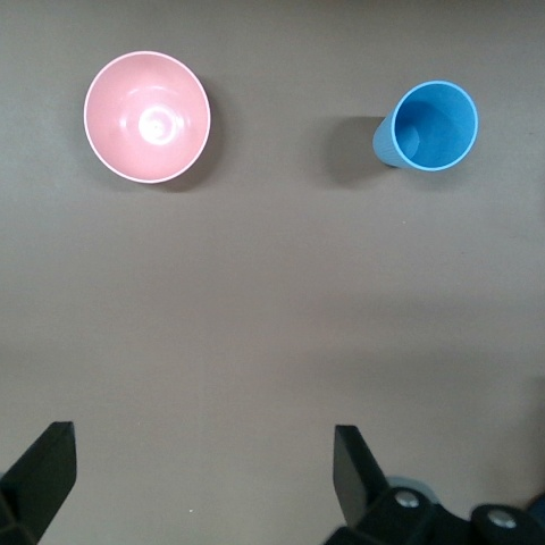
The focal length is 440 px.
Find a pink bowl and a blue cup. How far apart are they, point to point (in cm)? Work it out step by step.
Pink bowl: pixel (148, 107), depth ≈ 51.1 cm
Blue cup: pixel (428, 135), depth ≈ 49.9 cm
Offset in the image plane ≈ 32.5 cm
Depth offset = 51.1 - 49.9 = 1.2 cm
Distance = sqrt(offset in the image plane^2 + depth offset^2) = sqrt(32.5^2 + 1.2^2) = 32.5 cm
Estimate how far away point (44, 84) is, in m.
0.517
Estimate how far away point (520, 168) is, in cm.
52.7
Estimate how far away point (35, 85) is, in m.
0.518
